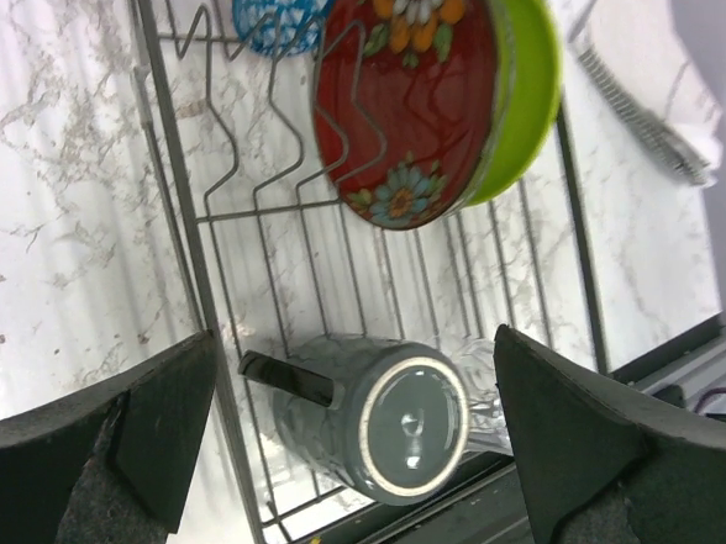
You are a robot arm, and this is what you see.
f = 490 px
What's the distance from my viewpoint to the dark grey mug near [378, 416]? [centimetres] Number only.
23.7

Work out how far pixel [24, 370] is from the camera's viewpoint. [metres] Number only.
0.255

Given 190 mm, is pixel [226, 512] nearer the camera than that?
No.

